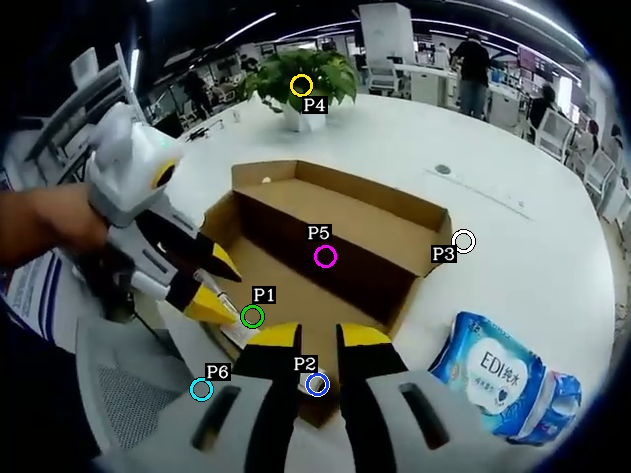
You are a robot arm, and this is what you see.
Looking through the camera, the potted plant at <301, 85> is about 48 centimeters away.
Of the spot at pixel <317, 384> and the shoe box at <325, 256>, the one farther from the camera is the shoe box at <325, 256>.
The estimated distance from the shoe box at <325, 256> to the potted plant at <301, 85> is 50 centimeters.
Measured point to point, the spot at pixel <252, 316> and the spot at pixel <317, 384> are 14 centimeters apart.
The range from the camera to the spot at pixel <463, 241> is 27 centimeters.
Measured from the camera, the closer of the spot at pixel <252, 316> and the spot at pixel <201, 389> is the spot at pixel <201, 389>.
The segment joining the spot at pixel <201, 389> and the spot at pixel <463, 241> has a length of 36 centimeters.
